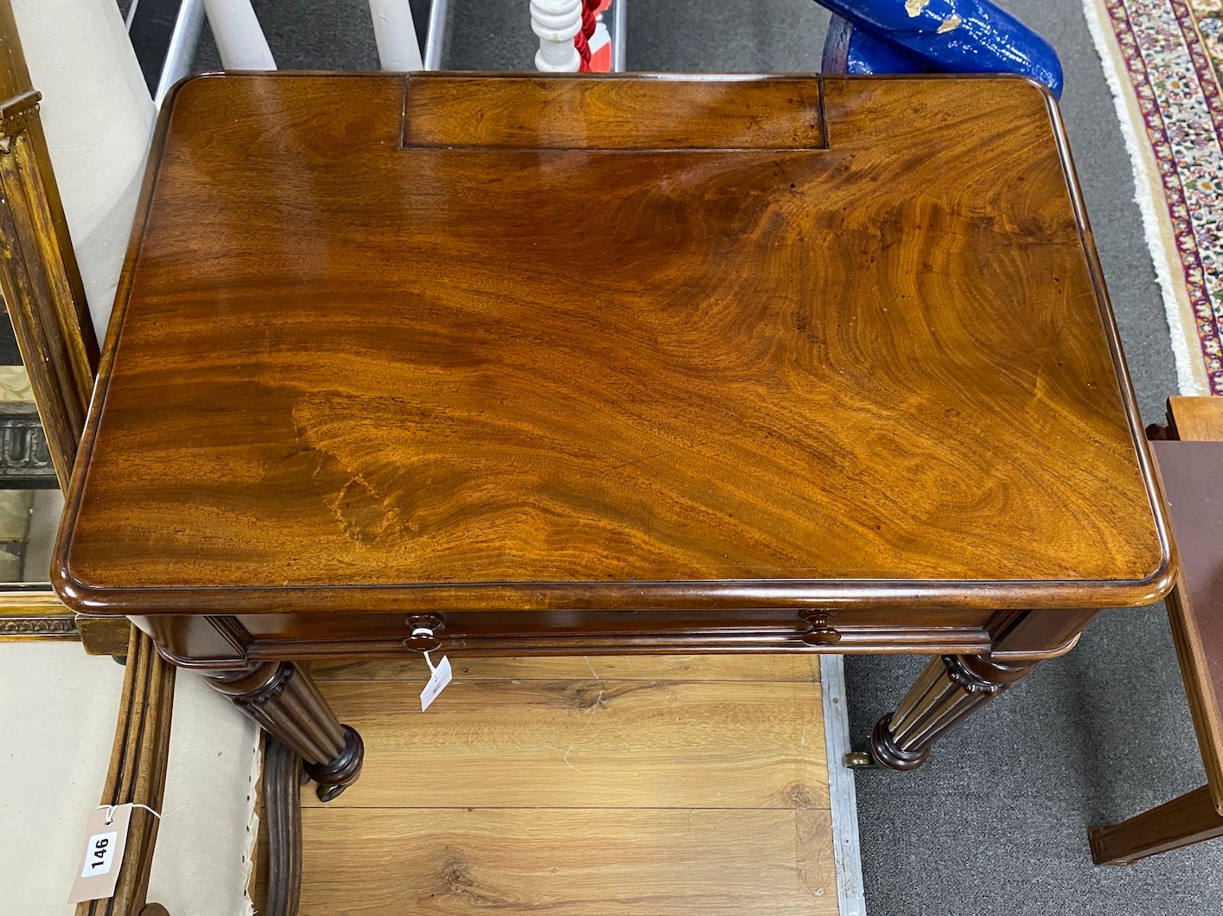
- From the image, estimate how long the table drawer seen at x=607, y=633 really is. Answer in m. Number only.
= 0.61
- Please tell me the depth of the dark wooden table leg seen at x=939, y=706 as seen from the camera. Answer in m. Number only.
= 1.39
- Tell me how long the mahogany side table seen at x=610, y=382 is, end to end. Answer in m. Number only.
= 0.82
